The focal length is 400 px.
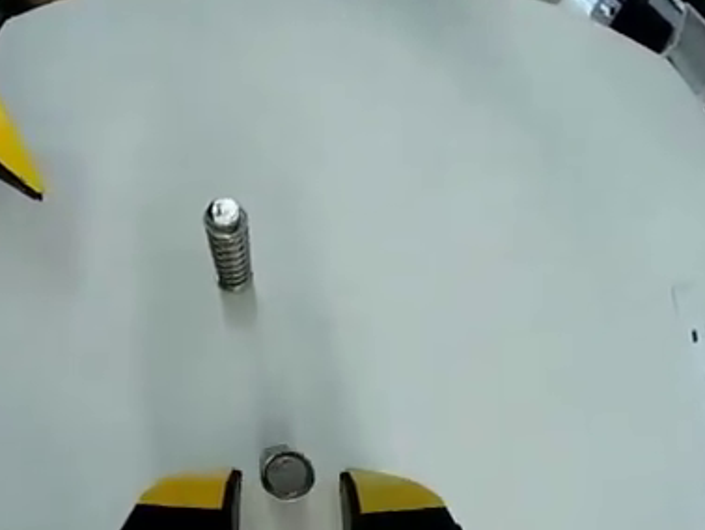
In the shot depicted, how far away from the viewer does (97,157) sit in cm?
20.1

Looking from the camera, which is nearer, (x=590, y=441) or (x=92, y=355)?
(x=92, y=355)

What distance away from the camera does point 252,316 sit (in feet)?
0.577

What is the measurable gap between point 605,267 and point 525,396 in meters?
0.135

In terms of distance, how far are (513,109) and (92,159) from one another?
326 mm

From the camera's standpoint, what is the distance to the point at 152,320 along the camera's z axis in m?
0.164

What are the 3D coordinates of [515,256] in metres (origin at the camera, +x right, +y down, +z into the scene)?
(0.102, -0.007, 0.231)

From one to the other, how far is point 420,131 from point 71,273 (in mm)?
234

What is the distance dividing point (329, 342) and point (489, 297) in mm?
96

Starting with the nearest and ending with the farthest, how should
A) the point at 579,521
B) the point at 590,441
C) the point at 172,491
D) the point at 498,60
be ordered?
the point at 172,491, the point at 579,521, the point at 590,441, the point at 498,60

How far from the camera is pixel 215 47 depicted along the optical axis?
0.271m

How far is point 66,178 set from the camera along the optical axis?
190mm

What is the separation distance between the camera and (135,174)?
7.87 inches

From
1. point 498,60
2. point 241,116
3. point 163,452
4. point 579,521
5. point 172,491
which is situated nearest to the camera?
point 172,491

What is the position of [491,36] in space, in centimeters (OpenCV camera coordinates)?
(16.4, -25.2, 36.6)

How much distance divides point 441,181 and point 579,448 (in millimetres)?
180

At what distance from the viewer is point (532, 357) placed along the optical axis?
0.201 m

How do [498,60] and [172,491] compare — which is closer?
[172,491]

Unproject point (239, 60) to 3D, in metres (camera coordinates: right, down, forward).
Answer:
(-0.078, -0.159, 0.266)

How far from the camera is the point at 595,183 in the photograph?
298mm

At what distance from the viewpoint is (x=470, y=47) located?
342 mm

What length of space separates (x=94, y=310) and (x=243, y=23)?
0.276 metres

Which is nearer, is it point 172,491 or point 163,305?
point 172,491
